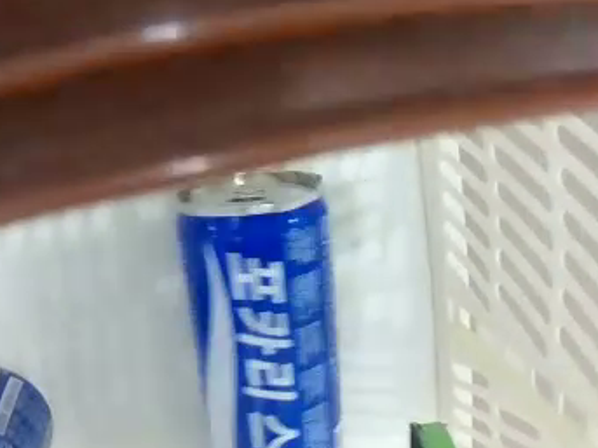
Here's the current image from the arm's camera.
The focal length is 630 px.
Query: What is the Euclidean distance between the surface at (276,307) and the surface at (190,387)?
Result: 0.080 metres
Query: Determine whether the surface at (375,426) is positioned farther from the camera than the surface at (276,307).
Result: yep
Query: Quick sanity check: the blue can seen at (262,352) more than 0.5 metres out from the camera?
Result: nope
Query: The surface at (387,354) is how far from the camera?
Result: 0.269 metres
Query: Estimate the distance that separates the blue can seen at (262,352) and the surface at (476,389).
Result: 0.104 metres
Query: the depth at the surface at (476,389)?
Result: 0.251 metres
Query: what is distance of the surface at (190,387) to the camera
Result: 0.253 metres
